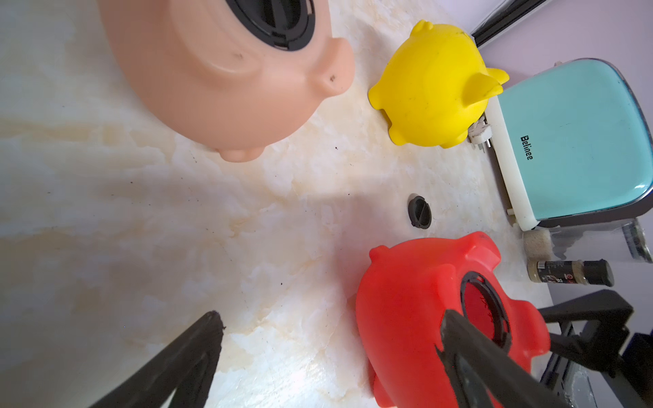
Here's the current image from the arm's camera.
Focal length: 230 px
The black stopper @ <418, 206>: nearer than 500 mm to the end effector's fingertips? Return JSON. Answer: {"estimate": true}
